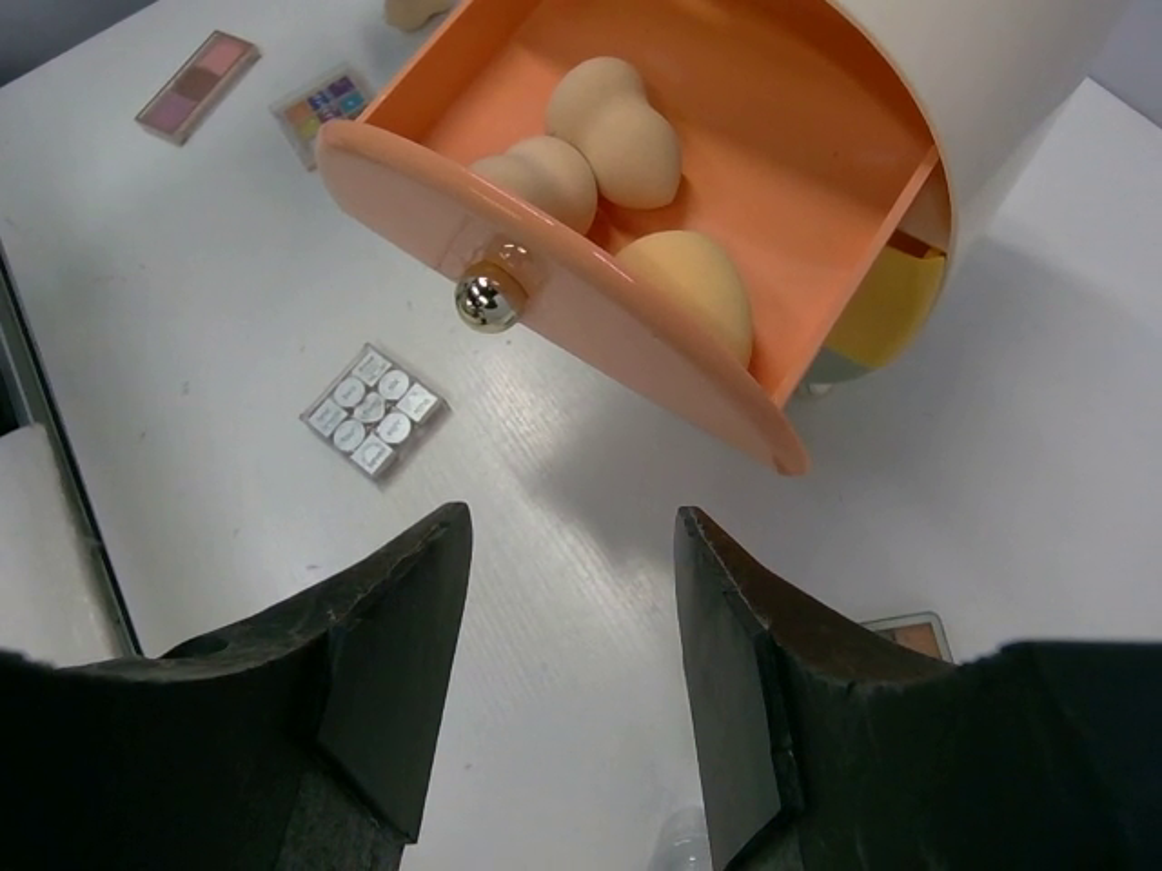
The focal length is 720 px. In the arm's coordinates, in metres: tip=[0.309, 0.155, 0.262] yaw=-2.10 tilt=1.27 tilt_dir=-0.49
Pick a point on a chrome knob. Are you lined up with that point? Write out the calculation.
Chrome knob: pixel (491, 298)
Where the gripper would land, going straight down: (642, 647)
Error right in the picture ≈ -0.033 m
Error up in the picture ≈ 0.084 m
Picture right, in the arm's axes = (cos(yaw), sin(yaw)) = (cos(-2.10), sin(-2.10)) = (-0.505, -0.863)
Picture up, in the arm's axes = (-sin(yaw), cos(yaw)) = (0.863, -0.505)
Move = error right × picture right + error up × picture up = -0.033 × (-0.505, -0.863) + 0.084 × (0.863, -0.505) = (0.089, -0.014) m
Goal = tip + move = (0.309, 0.155) + (0.089, -0.014) = (0.398, 0.141) m
Length of the move = √(0.089² + (-0.014)²) = 0.090 m
Lined up (within 0.02 m)? 0.090 ≥ 0.02, so no
